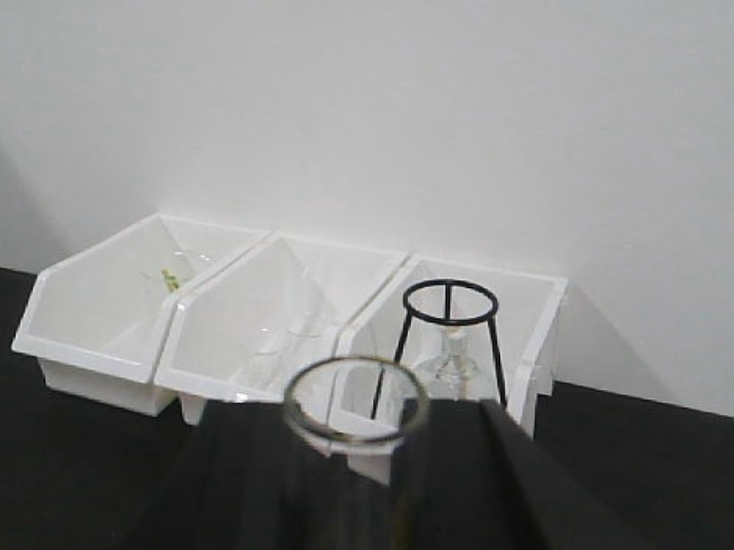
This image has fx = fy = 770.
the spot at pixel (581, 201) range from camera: 0.709 m
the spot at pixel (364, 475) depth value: 0.096 m
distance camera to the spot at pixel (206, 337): 0.721 m
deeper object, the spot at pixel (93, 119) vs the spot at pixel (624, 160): The spot at pixel (93, 119)
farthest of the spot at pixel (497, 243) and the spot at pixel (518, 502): The spot at pixel (497, 243)
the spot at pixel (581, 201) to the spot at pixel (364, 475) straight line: 0.650 m
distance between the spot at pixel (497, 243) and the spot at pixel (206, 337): 0.292 m
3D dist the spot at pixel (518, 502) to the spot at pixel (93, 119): 0.882 m
